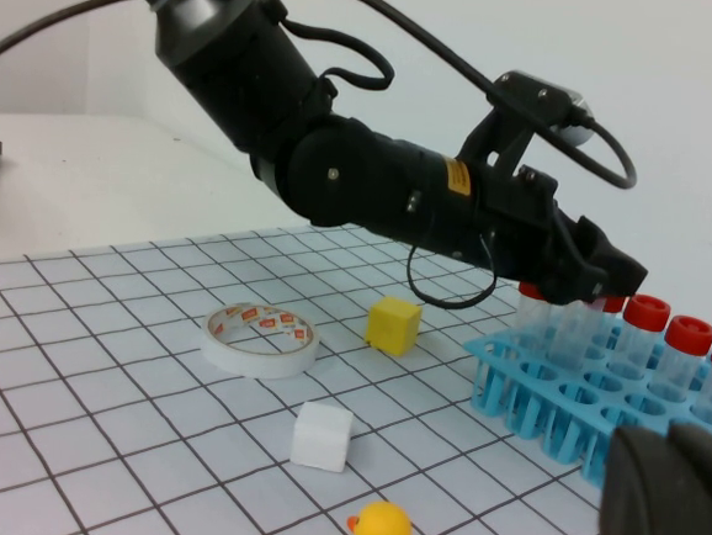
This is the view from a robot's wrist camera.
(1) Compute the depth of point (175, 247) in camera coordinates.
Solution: about 29.3 inches
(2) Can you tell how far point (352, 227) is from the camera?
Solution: about 35.4 inches
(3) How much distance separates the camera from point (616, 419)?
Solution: about 19.5 inches
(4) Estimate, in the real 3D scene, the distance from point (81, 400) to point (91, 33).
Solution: about 45.6 inches
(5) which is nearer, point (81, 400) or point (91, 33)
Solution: point (81, 400)
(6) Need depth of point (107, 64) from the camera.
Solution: about 56.2 inches
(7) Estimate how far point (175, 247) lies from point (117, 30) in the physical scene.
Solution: about 31.2 inches
